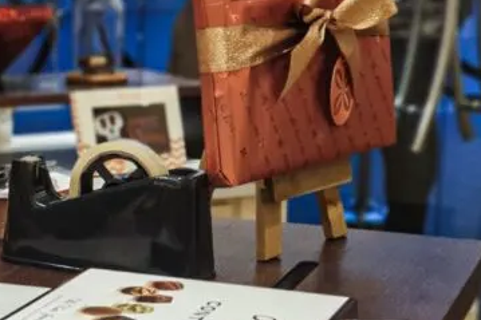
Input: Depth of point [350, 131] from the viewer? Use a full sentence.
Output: Point [350, 131] lies at roughly 2.43 meters from the camera.
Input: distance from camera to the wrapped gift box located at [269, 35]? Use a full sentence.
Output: The distance from the camera to the wrapped gift box located at [269, 35] comes out to 2.25 meters.
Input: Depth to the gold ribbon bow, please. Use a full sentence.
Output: In this image, the depth of the gold ribbon bow is roughly 2.29 meters.
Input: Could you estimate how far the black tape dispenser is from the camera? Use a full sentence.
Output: Along the camera's viewing axis, the black tape dispenser is 2.24 meters out.
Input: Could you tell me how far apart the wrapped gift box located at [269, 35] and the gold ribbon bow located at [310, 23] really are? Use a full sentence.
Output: From the wrapped gift box located at [269, 35] to the gold ribbon bow located at [310, 23] it is 0.06 meters.
